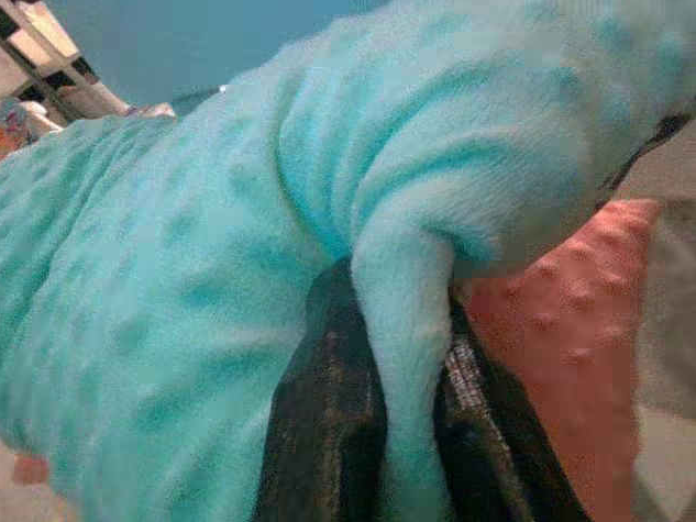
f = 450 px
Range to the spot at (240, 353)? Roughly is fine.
About 91 mm
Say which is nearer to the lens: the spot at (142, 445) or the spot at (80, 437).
The spot at (142, 445)
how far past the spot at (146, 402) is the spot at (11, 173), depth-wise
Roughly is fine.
About 120 mm
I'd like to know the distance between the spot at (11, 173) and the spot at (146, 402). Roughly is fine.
About 183 mm
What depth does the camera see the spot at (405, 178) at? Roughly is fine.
About 74 mm
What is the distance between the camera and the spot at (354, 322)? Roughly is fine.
About 68 mm
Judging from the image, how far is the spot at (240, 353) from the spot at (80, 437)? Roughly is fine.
About 55 mm
